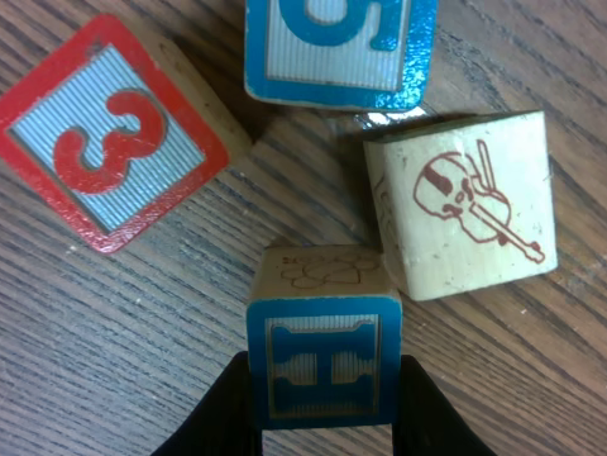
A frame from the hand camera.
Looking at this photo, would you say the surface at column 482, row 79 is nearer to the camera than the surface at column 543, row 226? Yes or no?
No.

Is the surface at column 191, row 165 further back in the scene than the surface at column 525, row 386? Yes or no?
No.

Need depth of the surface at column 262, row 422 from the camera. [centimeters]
Approximately 8.4cm.

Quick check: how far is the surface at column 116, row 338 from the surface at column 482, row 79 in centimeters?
Approximately 11.5cm.

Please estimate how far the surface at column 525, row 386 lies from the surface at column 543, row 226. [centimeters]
Approximately 7.0cm.

